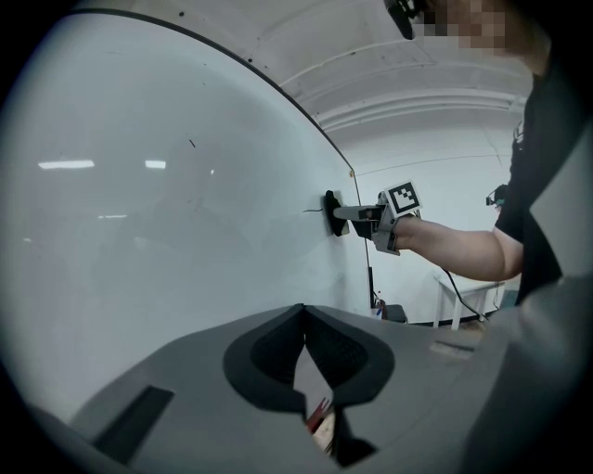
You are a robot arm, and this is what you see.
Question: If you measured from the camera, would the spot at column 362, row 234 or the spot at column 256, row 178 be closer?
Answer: spot at column 256, row 178

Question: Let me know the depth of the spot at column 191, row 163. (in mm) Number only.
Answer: 114

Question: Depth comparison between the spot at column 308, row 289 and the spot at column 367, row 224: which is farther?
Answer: spot at column 367, row 224

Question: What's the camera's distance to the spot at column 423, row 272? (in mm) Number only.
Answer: 1356

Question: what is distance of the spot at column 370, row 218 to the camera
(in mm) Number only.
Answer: 281

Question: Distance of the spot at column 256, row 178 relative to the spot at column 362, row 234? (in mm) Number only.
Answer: 295

